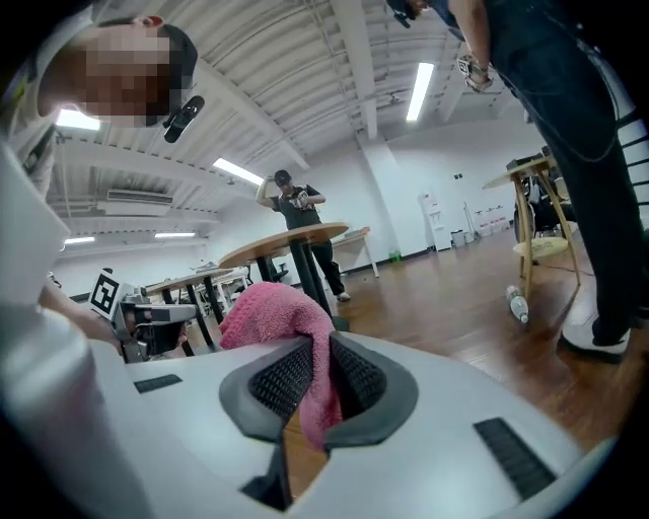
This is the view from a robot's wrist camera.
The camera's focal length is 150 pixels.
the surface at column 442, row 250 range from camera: 2.5 metres
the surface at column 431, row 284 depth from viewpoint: 1.3 metres
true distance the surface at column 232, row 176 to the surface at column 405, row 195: 3.9 metres
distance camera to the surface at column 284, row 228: 3.8 metres
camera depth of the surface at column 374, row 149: 2.8 metres
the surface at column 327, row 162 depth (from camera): 3.3 metres
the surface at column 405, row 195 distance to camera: 2.8 metres
